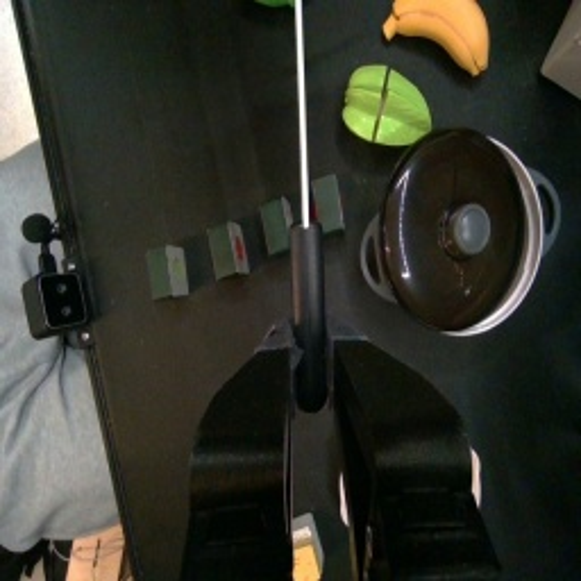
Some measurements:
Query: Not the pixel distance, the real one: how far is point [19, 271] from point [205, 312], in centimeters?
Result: 34.1
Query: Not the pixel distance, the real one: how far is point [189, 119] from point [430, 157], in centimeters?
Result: 24.2
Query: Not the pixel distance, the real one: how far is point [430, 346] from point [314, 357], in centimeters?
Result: 24.4
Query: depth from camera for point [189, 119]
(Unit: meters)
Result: 0.370
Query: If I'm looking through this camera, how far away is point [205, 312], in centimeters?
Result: 37.1
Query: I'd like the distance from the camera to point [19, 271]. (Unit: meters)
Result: 0.515
